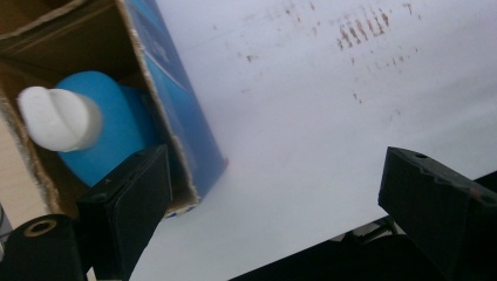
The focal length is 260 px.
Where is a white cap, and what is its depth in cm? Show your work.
Position in the image: (58, 117)
Edges: (55, 150), (62, 89)
Size in the image = sqrt((62 - 55)^2 + (150 - 89)^2) = 61 px
True size ≈ 3.2 cm
Distance from the camera = focal length * true size / size in the image = 260 * 3.2 / 61 = 13.6 cm
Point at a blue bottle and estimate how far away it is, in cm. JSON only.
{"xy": [110, 132], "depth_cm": 15.2}
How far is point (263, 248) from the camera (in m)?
0.335
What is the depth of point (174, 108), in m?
0.187
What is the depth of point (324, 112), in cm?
32.7
